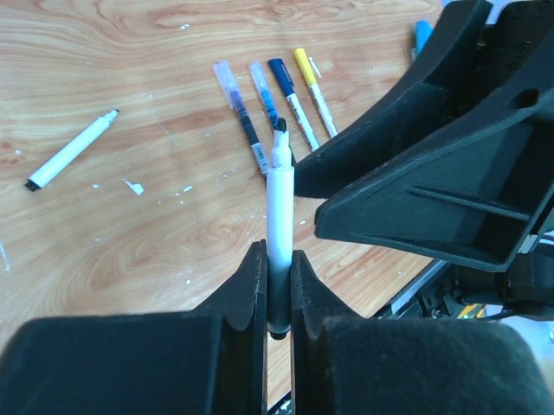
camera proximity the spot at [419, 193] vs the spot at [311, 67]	the spot at [419, 193]
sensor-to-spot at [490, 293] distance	440 millimetres
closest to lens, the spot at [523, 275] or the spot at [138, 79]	the spot at [138, 79]
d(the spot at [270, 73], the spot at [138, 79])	138 millimetres
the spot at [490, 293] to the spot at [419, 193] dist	407 millimetres
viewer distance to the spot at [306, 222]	357 millimetres
